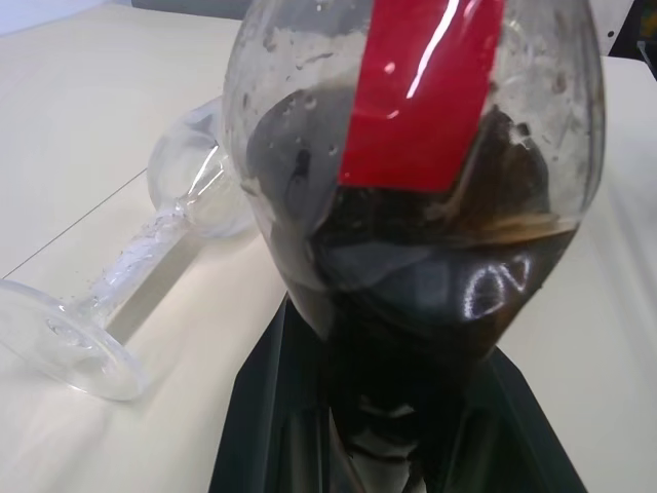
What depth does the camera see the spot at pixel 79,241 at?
0.240 meters

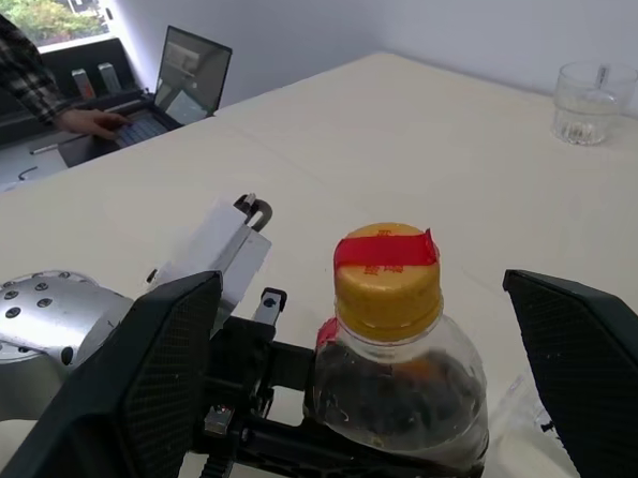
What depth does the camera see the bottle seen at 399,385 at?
0.118 meters

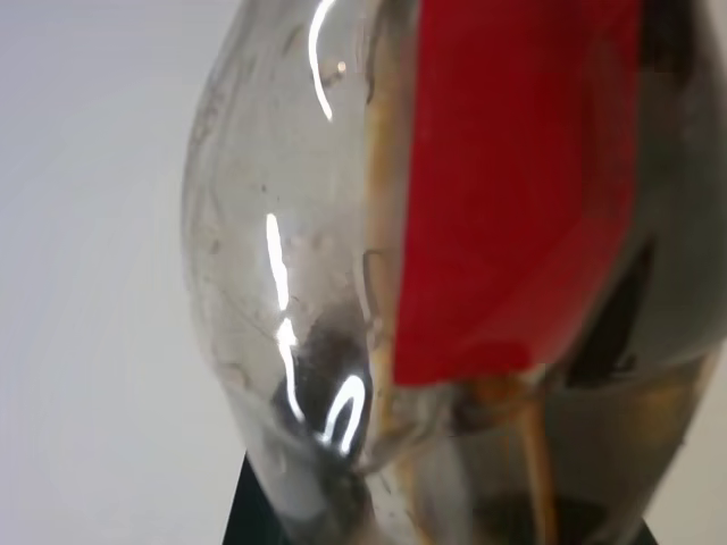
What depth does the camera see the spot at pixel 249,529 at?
0.068 meters

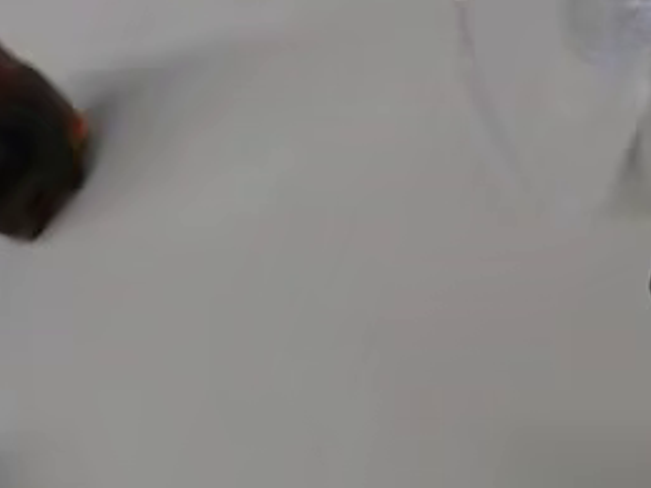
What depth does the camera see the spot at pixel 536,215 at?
0.228 meters

